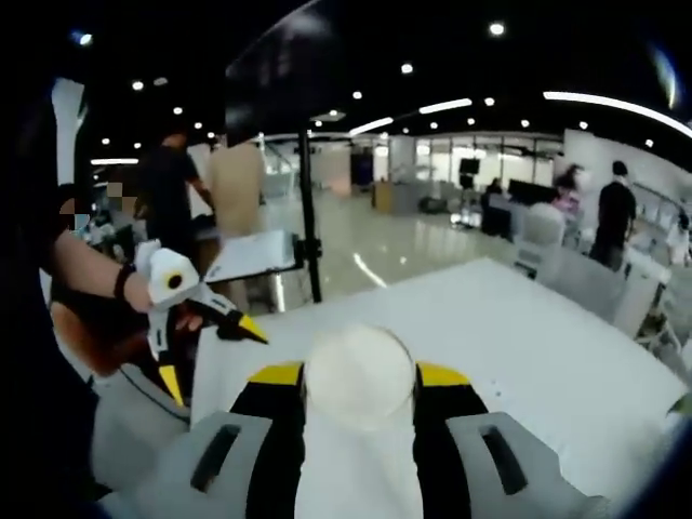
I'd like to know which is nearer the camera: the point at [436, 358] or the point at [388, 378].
That would be the point at [388, 378].
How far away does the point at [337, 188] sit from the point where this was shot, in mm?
Looks like 5498 millimeters.
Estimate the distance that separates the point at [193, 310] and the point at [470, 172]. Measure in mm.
I'd say 4881 millimeters.
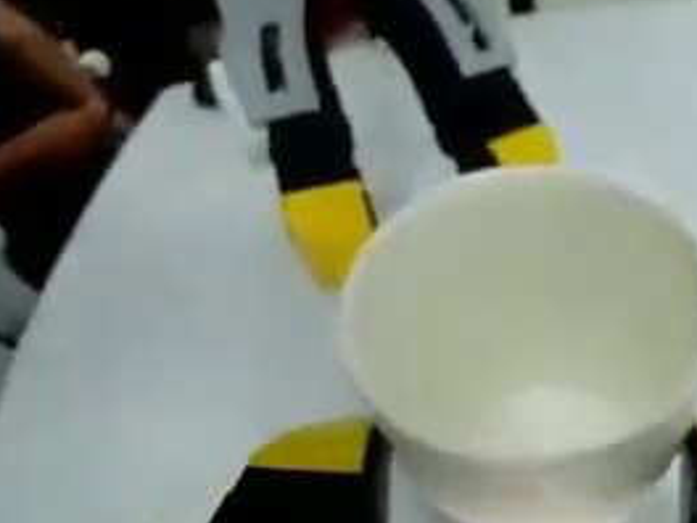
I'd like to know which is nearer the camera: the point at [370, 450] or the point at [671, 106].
That would be the point at [370, 450].
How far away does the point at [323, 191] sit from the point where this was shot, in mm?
Looks like 150 millimeters.
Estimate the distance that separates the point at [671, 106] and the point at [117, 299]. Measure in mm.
I'd say 366 millimeters.
